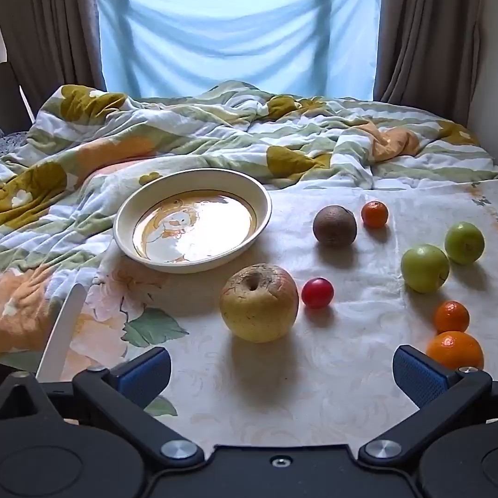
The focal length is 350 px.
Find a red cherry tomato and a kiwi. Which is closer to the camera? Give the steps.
Red cherry tomato: at (318, 291), depth ≈ 33.5 cm
Kiwi: at (333, 226), depth ≈ 38.5 cm
Depths: 33.5 < 38.5
Closer to the camera: red cherry tomato
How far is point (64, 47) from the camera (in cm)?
101.9
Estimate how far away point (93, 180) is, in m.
0.80
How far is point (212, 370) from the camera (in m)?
0.30
